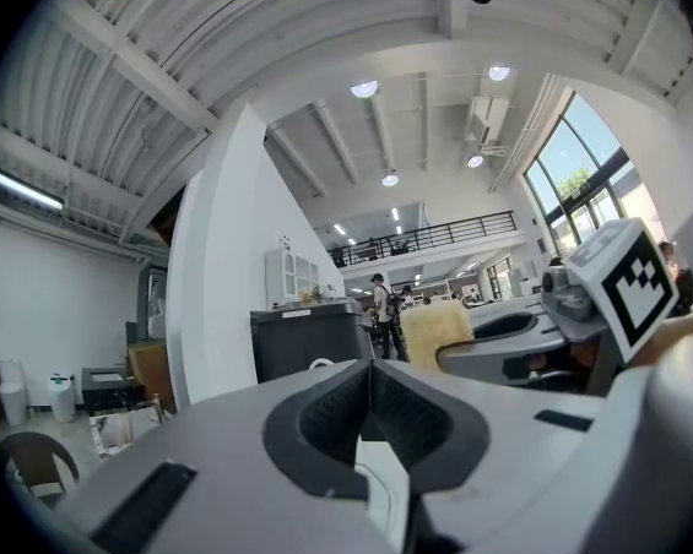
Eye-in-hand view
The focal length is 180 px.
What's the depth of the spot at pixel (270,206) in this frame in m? approximately 2.59 m
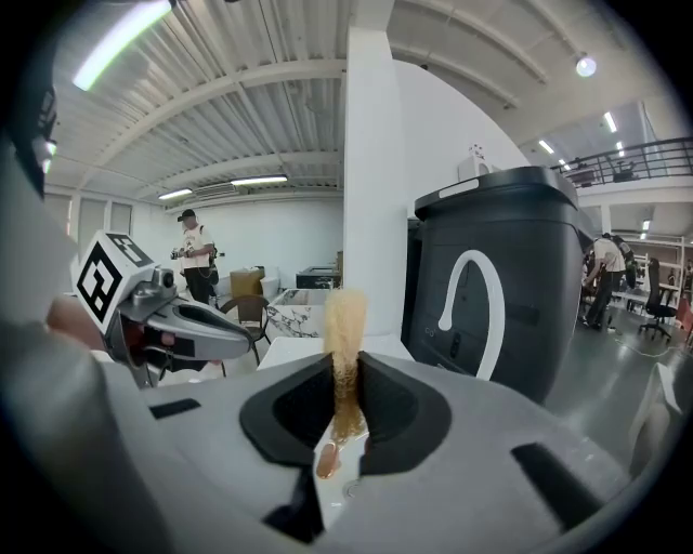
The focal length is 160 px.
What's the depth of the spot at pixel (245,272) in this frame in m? approximately 3.63 m
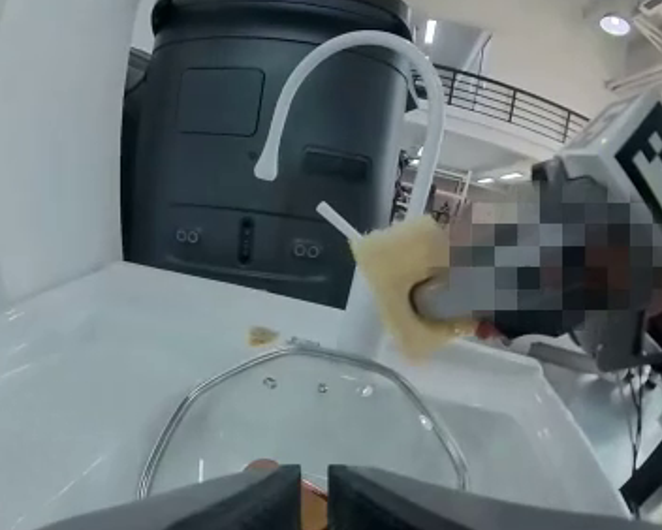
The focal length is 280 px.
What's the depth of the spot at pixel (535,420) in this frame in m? approximately 0.25 m
